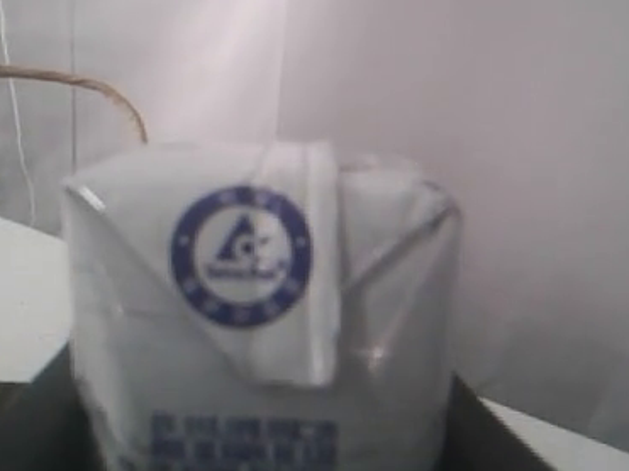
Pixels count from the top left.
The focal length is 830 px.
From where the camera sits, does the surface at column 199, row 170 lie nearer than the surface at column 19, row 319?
yep
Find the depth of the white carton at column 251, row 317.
roughly 8.1 centimetres
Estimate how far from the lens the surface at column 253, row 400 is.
roughly 8.1 centimetres
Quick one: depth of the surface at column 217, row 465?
roughly 8.2 centimetres
